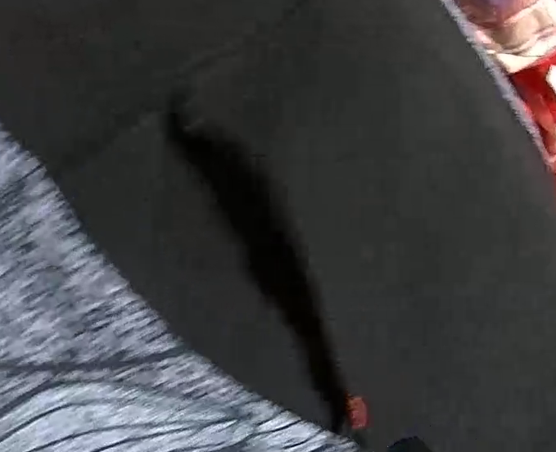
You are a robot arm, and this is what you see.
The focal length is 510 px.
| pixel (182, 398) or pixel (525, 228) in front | Pixel (182, 398). |
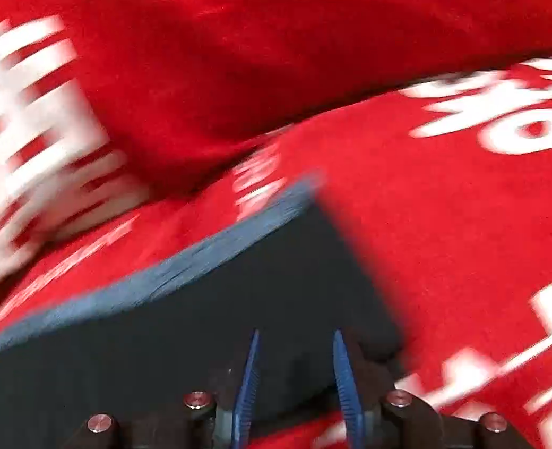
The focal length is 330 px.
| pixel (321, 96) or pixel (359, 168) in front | Pixel (359, 168). |
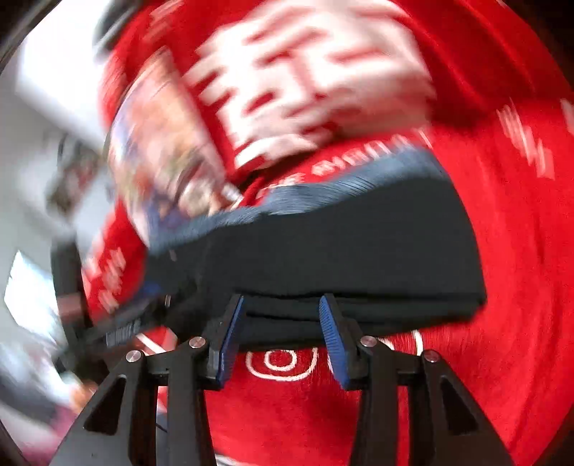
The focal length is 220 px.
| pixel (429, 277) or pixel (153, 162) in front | Pixel (429, 277). |
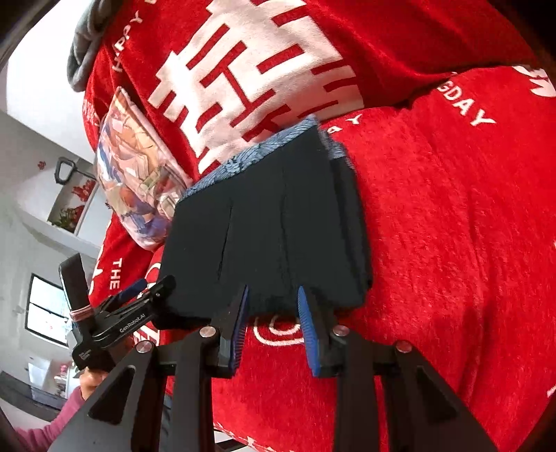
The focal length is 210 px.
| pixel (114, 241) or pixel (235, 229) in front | Pixel (235, 229). |
